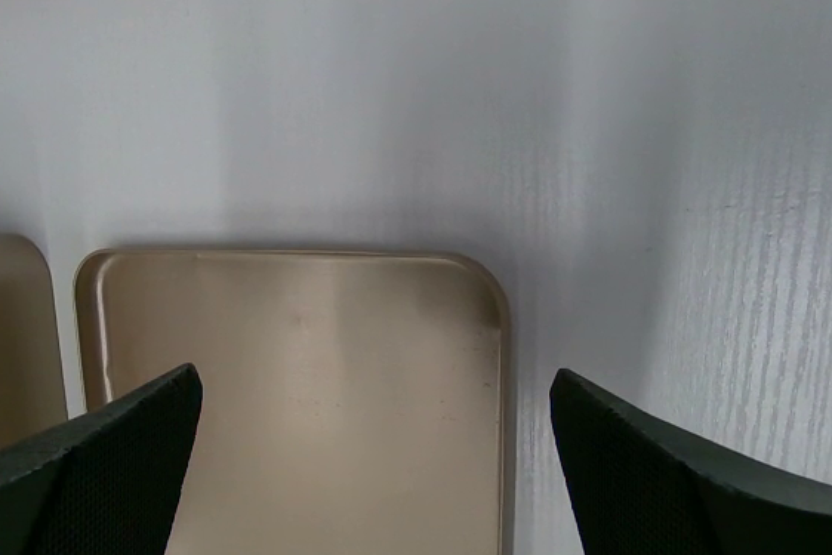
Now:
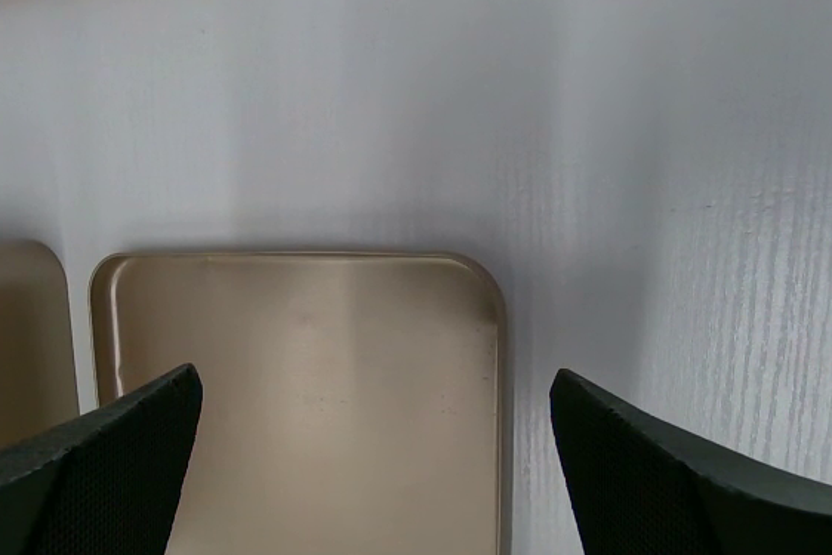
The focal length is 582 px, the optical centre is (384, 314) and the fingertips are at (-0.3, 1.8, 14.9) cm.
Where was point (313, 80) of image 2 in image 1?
[303, 70]
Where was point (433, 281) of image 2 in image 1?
[432, 282]
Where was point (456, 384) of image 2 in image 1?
[457, 389]
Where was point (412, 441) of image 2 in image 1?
[410, 447]
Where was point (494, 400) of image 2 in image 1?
[497, 407]
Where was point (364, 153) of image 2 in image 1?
[360, 147]
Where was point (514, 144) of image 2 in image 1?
[519, 138]
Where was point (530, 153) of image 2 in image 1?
[536, 148]
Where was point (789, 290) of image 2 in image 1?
[812, 297]
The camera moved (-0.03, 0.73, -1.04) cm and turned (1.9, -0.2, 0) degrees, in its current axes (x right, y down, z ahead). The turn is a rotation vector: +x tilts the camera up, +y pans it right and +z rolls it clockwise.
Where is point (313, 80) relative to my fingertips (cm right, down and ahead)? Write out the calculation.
Same point in image 1: (303, 70)
Lens distortion: small, but the shift is too small to rely on once the turn is undone
Estimated depth ≈ 21.6 cm
Right of the camera = (x − centre x) × depth / focal length = (313 − 384) × 21.6 / 582 = -2.6 cm
Down from the camera = (y − centre y) × depth / focal length = (80 − 314) × 21.6 / 582 = -8.7 cm
From the fingertips = (right, down, depth) − fingertips = (-2.6, -8.7, 21.6) − (-0.3, 1.8, 14.9) = (-2.3, -10.5, 6.7) cm
Would the fingertips close on that exact spot? no
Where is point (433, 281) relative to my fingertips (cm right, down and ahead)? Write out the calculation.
Same point in image 1: (432, 282)
Lens distortion: small
Corrected for the turn = (432, 282) rotated by (-1.9, 0.2, 0) degrees = (434, 301)
Parallax in y = 301 − 281 = 20 px
Pixels from centre = 301 − 314 = -13 px
Depth = (focal length × move down − pixels from centre × move ahead) / parallax = (582 × 0.73 − (-13) × (-1.04)) / 20 = (424.86 − 13.52) / 20 = 411.34 / 20 = 20.6 cm
Right of the camera = (x − centre x) × depth / focal length = (433 − 384) × 20.6 / 582 = 1.7 cm
Down from the camera = (y − centre y) × depth / focal length = (281 − 314) × 20.6 / 582 = -1.2 cm
From the fingertips = (right, down, depth) − fingertips = (1.7, -1.2, 20.6) − (-0.3, 1.8, 14.9) = (2.0, -3.0, 5.7) cm
Would the fingertips close on that exact spot? no
